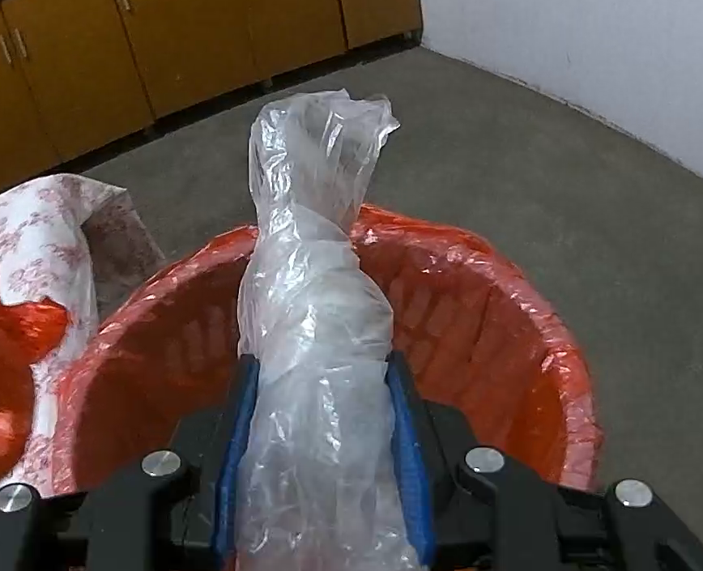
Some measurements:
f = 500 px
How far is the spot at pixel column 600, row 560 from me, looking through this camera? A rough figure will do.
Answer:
6cm
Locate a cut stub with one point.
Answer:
I don't see the cut stub anywhere in the frame.
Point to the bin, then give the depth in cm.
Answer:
column 487, row 324, 30cm
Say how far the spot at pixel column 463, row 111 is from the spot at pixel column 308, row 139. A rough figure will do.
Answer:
150cm
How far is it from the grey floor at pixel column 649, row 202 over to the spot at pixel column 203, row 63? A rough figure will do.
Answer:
148cm
